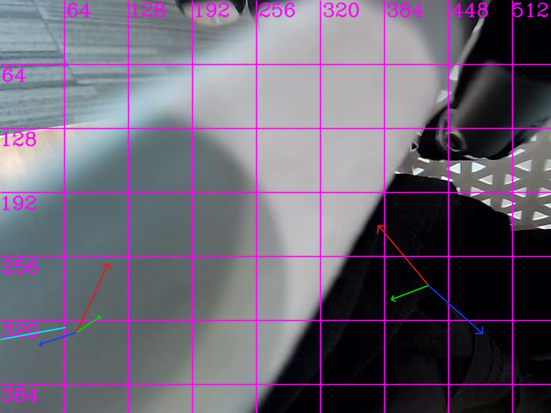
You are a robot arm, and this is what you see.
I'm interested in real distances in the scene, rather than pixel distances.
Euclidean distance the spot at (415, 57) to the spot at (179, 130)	1.5 in
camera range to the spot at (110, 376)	1.3 in
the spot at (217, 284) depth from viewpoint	1.5 in
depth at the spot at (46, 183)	1.3 in
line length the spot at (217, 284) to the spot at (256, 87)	1.2 in
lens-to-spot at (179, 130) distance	1.4 in
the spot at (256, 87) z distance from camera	1.6 in
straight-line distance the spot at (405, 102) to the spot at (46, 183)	2.1 in
